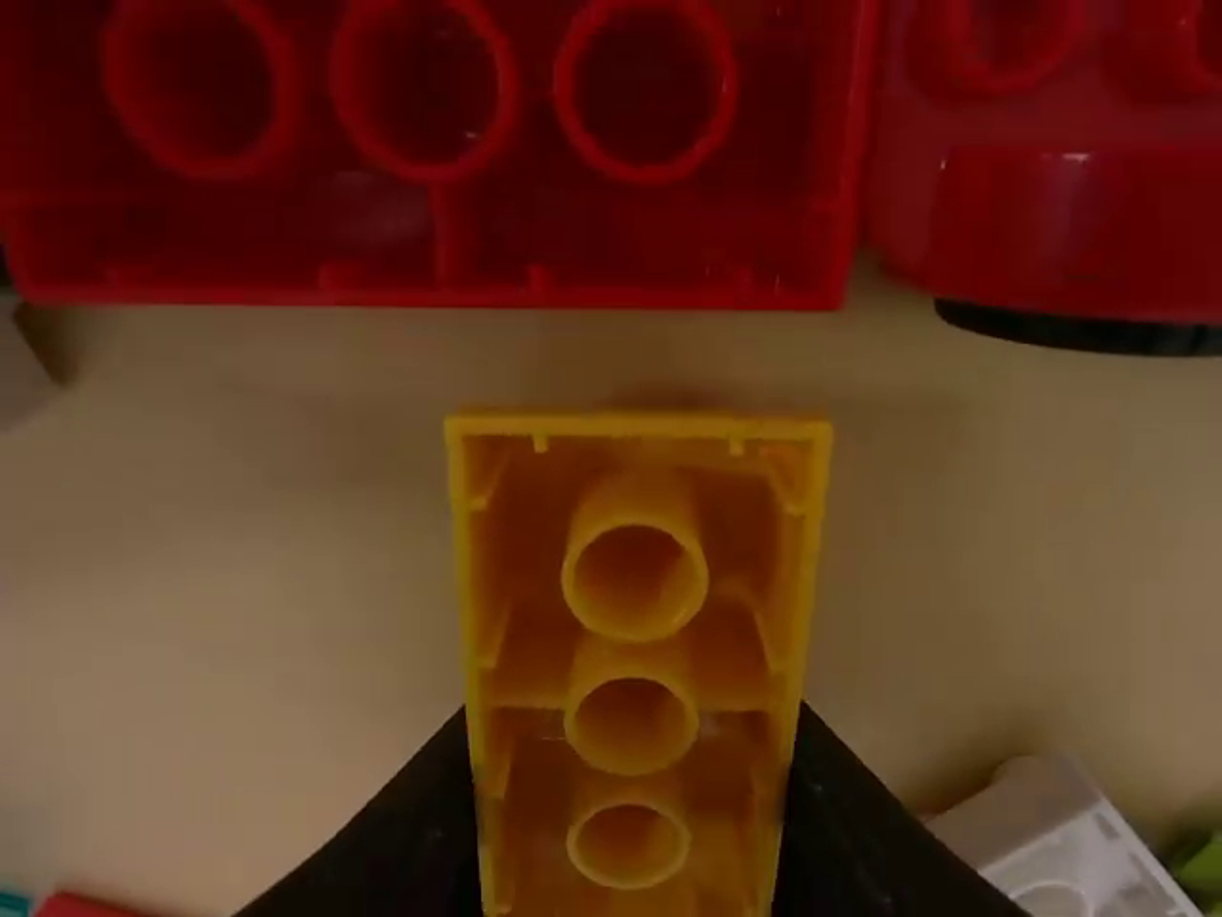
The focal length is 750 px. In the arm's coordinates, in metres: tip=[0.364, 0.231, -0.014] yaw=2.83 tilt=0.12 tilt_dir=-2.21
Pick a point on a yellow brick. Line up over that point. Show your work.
Yellow brick: pixel (743, 669)
Spot straight below the gripper: (631, 736)
Offset right in the image ≈ 0.011 m
Offset up in the image ≈ 0.019 m
Image right, in the arm's axes = (cos(yaw), sin(yaw)) = (cos(2.83), sin(2.83)) = (-0.952, 0.307)
Image up, in the arm's axes = (-sin(yaw), cos(yaw)) = (-0.307, -0.952)
Move = offset right * image right + offset up * image up = 0.011 * (-0.952, 0.307) + 0.019 * (-0.307, -0.952) = (-0.016, -0.015) m
Goal = tip + move = (0.364, 0.231) + (-0.016, -0.015) = (0.348, 0.216) m
Length of the move = sqrt((-0.016)^2 + (-0.015)^2) = 0.022 m
Lined up before the move (within 0.02 m)? 0.022 >= 0.02, so no
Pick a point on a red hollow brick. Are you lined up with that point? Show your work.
Red hollow brick: pixel (440, 213)
Spot straight below the gripper: (631, 736)
Offset right in the image ≈ -0.015 m
Offset up in the image ≈ 0.063 m
Image right, in the arm's axes = (cos(yaw), sin(yaw)) = (cos(2.83), sin(2.83)) = (-0.952, 0.307)
Image up, in the arm's axes = (-sin(yaw), cos(yaw)) = (-0.307, -0.952)
Move = offset right * image right + offset up * image up = -0.015 * (-0.952, 0.307) + 0.063 * (-0.307, -0.952) = (-0.005, -0.065) m
Goal = tip + move = (0.364, 0.231) + (-0.005, -0.065) = (0.359, 0.166) m
Length of the move = sqrt((-0.005)^2 + (-0.065)^2) = 0.065 m
Lined up (within 0.02 m)? 0.065 >= 0.02, so no
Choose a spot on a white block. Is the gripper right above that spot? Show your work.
White block: pixel (1072, 853)
Spot straight below the gripper: (631, 736)
Offset right in the image ≈ 0.057 m
Offset up in the image ≈ -0.017 m
Image right, in the arm's axes = (cos(yaw), sin(yaw)) = (cos(2.83), sin(2.83)) = (-0.952, 0.307)
Image up, in the arm's axes = (-sin(yaw), cos(yaw)) = (-0.307, -0.952)
Move = offset right * image right + offset up * image up = 0.057 * (-0.952, 0.307) + (-0.017) * (-0.307, -0.952) = (-0.049, 0.034) m
Goal = tip + move = (0.364, 0.231) + (-0.049, 0.034) = (0.315, 0.265) m
Length of the move = sqrt((-0.049)^2 + 0.034^2) = 0.060 m
Lined up (within 0.02 m)? 0.060 >= 0.02, so no
